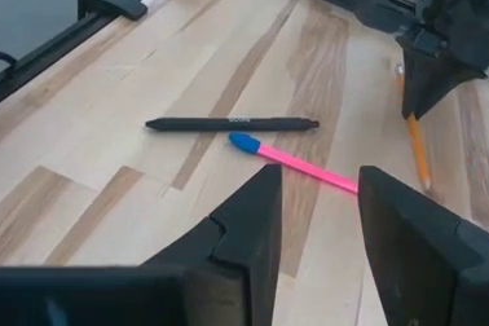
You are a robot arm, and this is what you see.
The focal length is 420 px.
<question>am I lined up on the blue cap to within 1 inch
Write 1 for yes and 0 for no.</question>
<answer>0</answer>
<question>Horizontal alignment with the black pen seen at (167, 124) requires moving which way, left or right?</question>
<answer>left</answer>
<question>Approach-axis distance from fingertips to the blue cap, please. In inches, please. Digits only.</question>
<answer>7.8</answer>
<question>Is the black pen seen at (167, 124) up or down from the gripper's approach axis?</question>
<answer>down</answer>
